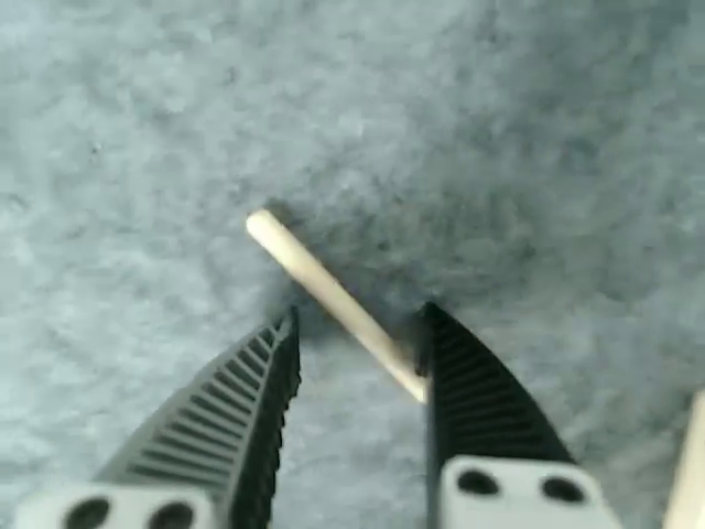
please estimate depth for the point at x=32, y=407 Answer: About 13.2 centimeters.
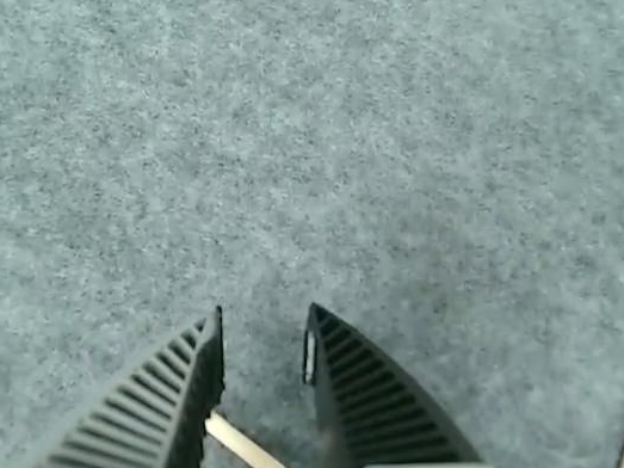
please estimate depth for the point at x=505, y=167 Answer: About 19.1 centimeters.
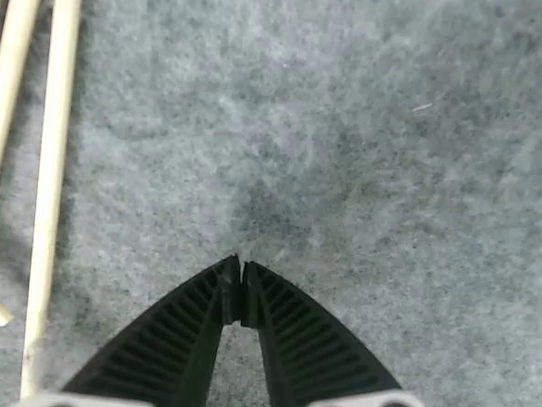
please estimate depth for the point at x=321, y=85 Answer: About 11.1 centimeters.
